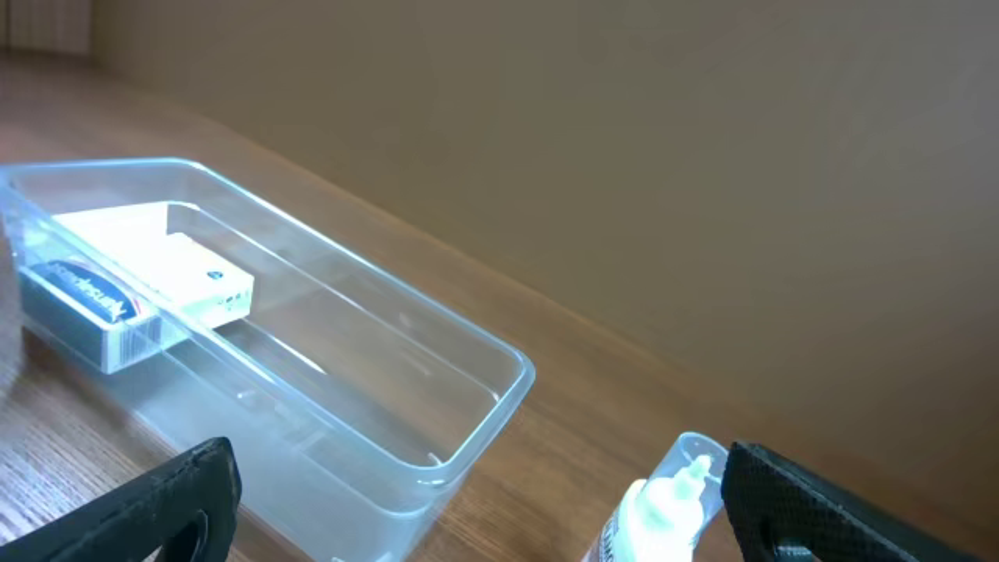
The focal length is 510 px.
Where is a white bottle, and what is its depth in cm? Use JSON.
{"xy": [667, 508], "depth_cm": 22.0}
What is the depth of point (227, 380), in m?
0.23
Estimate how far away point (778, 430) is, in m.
0.56
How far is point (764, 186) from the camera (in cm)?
51.9
